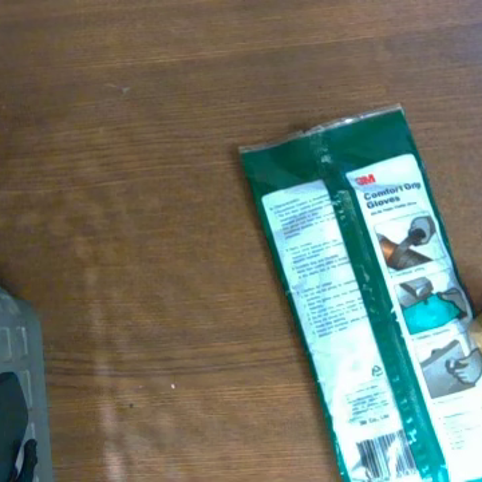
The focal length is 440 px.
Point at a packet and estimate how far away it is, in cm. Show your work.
Position in the image: (354, 228)
Endpoints: (301, 335), (460, 285)
Apparent size = √((460 - 301)² + (335 - 285)²) = 167 px
Physical size ≈ 12.7 cm
Distance = focal length × physical size / apparent size = 440 × 12.7 / 167 = 33.5 cm
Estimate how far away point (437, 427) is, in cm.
31.4
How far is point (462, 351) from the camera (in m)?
0.320
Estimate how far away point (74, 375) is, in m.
0.353
